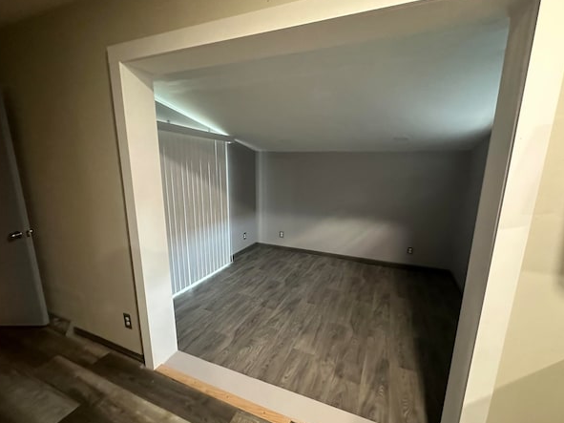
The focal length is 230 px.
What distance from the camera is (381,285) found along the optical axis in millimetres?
3032

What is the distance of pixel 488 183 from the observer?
2.89 ft

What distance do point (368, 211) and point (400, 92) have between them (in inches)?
88.4

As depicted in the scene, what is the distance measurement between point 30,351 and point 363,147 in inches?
158

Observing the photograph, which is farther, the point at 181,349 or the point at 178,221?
the point at 178,221

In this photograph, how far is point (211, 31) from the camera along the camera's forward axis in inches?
41.4

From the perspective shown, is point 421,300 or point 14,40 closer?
point 14,40

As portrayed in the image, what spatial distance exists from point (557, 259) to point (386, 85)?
1453 mm

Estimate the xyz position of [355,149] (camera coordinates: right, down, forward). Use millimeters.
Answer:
(1135, -944, 3506)

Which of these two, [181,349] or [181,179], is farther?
[181,179]

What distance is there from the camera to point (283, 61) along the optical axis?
154 centimetres

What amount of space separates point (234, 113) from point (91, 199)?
158cm

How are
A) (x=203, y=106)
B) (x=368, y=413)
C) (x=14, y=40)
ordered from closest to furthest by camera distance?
(x=368, y=413)
(x=14, y=40)
(x=203, y=106)

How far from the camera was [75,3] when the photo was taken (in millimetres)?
1394

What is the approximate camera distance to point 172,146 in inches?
105

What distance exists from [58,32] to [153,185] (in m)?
1.05

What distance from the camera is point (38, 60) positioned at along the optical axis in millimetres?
1591

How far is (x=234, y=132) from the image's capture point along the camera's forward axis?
10.7ft

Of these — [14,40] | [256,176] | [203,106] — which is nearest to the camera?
[14,40]

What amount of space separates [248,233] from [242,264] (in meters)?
0.75

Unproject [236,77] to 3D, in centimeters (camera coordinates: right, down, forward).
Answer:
(-35, -103, 182)

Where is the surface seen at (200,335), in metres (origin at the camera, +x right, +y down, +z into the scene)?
(-0.73, 1.14, 2.12)

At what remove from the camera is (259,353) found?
1.88 m
